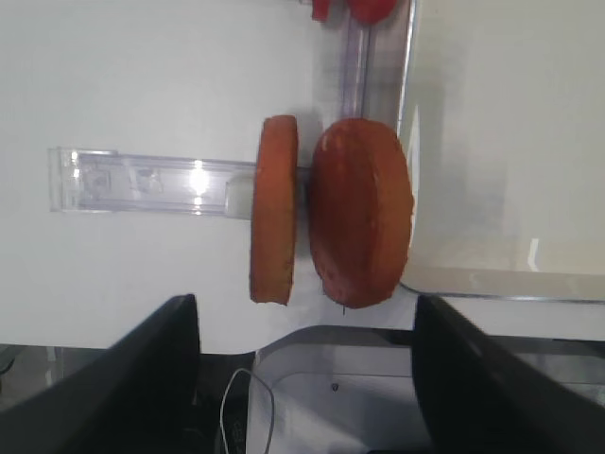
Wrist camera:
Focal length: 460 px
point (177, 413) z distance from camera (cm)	10.2
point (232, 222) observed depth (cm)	29.1
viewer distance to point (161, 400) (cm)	9.3
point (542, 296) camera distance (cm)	28.4
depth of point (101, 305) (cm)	30.0
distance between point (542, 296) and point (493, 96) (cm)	12.5
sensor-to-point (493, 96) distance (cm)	28.2
